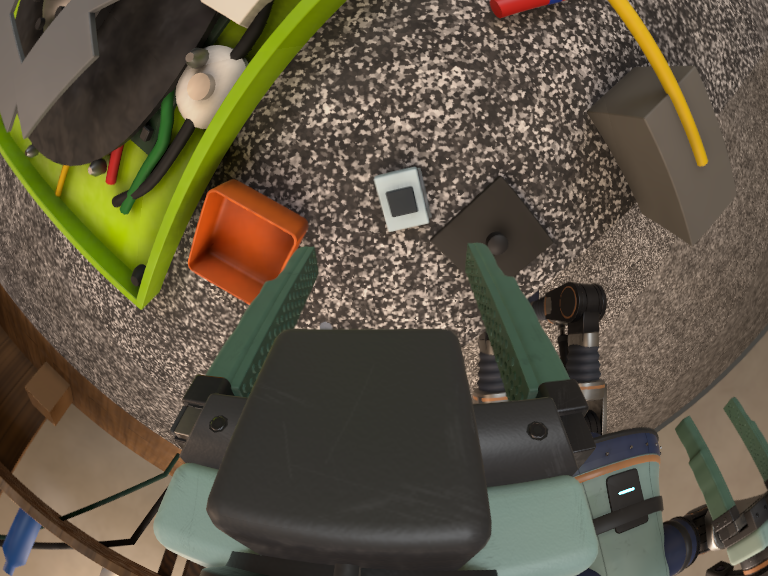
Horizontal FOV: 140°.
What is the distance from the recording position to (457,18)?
0.718 feet

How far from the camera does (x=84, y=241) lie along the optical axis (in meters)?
0.314

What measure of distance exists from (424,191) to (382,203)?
0.045 metres

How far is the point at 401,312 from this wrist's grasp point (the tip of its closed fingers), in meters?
0.236

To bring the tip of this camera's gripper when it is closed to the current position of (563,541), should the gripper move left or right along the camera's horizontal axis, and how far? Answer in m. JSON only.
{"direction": "right", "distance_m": 0.025}

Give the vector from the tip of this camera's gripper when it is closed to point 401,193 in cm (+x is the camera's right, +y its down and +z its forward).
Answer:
(1.4, -7.7, 13.4)

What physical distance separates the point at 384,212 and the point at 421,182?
0.161ft

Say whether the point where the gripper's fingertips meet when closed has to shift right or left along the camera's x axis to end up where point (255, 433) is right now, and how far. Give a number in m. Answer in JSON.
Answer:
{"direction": "left", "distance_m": 0.020}

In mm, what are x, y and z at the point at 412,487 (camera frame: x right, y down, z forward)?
(3, 20, 28)

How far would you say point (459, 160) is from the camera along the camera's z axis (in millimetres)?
297

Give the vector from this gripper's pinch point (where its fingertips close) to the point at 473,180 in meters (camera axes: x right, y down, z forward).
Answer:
(0.090, -0.096, 0.139)

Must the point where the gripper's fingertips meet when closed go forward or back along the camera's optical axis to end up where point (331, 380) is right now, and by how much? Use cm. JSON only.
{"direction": "back", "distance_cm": 12.6}

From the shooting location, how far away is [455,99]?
0.265m

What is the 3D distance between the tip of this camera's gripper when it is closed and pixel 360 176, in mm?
177

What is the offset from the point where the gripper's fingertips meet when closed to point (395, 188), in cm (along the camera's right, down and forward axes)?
(0.8, -8.3, 13.5)

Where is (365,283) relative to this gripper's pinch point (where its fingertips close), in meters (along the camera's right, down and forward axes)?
(-0.026, 0.011, 0.210)

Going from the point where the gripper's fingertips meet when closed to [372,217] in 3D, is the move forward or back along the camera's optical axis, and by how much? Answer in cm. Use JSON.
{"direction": "forward", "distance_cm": 16.7}

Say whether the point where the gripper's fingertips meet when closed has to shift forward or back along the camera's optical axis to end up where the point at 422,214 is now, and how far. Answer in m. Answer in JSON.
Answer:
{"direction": "forward", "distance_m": 0.148}

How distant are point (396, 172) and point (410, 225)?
0.189 feet

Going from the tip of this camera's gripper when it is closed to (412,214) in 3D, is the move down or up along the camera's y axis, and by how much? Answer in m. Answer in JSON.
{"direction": "up", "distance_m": 0.059}
